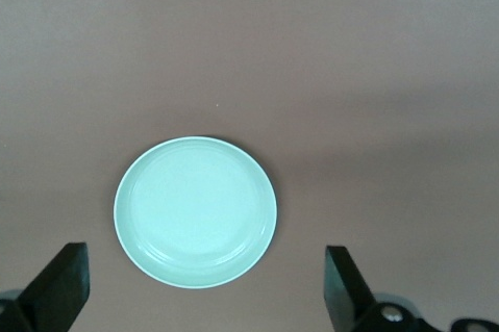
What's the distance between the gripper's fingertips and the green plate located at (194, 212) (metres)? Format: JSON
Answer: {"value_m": 0.358}
